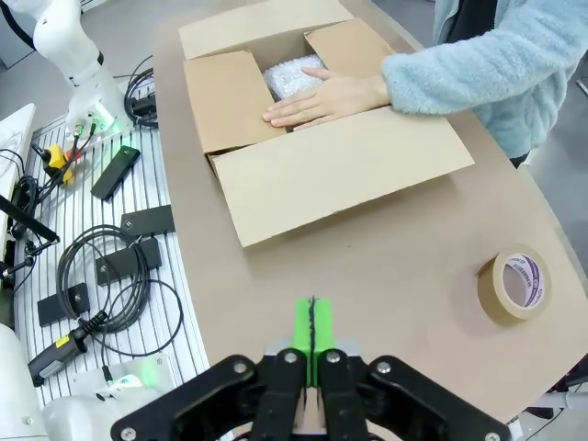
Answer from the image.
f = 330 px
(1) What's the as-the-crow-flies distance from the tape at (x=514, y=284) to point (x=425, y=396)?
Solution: Looks like 44.9 centimeters.
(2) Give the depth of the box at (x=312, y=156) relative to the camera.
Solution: About 41.2 centimeters.
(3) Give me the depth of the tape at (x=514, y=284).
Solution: Roughly 41.9 centimeters.
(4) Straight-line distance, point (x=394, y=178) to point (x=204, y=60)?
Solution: Just about 38.7 centimeters.
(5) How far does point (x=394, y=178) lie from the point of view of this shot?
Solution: Roughly 40.0 centimeters from the viewpoint.
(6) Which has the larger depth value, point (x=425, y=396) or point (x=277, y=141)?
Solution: Looks like point (x=277, y=141).
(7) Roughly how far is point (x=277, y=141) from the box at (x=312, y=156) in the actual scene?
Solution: 5.1 centimeters or so.
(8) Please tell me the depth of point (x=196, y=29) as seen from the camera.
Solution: That's 54.3 centimeters.
